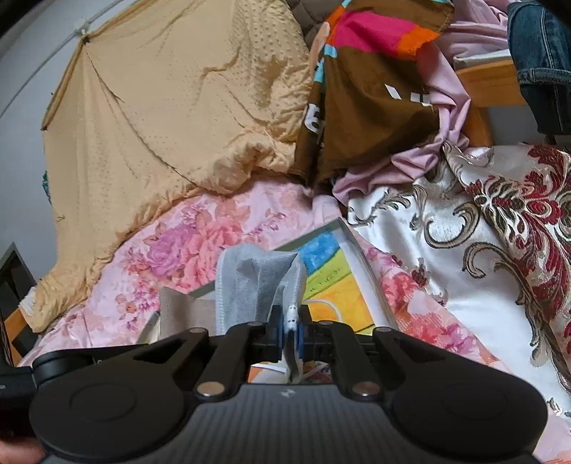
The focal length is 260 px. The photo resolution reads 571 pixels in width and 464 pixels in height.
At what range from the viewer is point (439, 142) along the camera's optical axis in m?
0.250

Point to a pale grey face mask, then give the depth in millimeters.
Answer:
(254, 282), 160 millimeters

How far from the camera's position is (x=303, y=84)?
1.561ft

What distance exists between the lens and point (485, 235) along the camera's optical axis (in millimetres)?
159

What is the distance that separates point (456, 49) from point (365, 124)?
0.610 feet

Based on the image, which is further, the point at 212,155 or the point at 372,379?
the point at 212,155

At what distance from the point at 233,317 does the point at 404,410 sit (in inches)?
5.38

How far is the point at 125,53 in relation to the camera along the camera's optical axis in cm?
68.7

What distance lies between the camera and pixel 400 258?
10.24 inches

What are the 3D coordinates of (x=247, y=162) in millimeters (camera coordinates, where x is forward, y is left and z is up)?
(520, 83, 174)

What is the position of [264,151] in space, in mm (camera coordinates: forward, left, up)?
(505, 47, 192)

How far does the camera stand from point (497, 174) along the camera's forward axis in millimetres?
166

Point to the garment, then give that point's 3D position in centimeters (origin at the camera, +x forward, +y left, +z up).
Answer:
(360,92), at (28.6, -9.2, 19.7)

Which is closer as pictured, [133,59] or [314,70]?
[314,70]

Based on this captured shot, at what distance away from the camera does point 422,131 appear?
0.259 m

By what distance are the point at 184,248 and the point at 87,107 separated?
2.511 ft

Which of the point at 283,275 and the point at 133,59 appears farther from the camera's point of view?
the point at 133,59

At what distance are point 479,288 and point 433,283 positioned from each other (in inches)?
1.98

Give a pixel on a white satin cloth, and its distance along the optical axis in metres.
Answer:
(492, 221), 0.148 metres

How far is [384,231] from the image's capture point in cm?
30.5

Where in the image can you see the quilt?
[170, 107]
